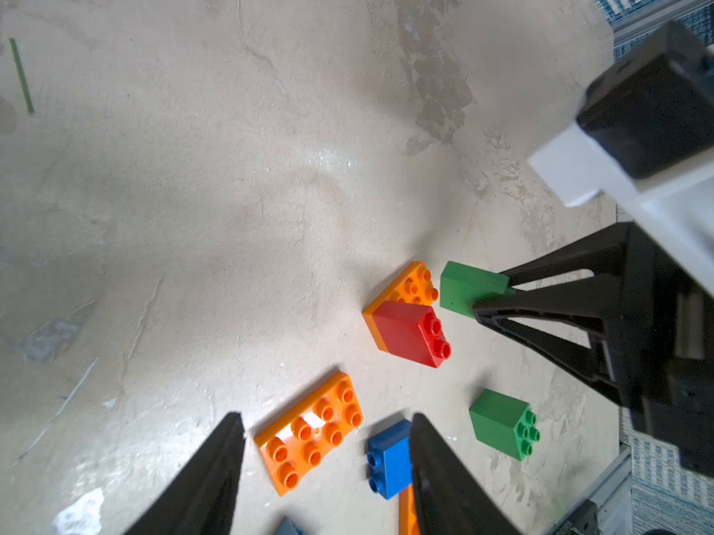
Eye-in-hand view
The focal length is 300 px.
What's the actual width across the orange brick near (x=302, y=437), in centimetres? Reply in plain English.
The real width of the orange brick near (x=302, y=437) is roughly 3 cm.
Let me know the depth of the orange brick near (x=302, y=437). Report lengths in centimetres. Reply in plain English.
The image puts the orange brick near (x=302, y=437) at a depth of 16 cm.
